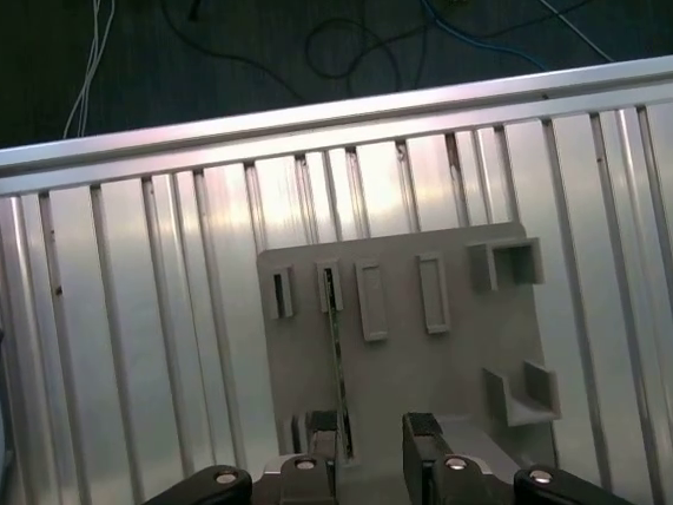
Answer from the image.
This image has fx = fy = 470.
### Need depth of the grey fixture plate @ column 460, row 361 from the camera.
around 353 mm

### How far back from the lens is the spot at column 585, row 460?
around 360 mm

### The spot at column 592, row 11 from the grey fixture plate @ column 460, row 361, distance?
around 1281 mm

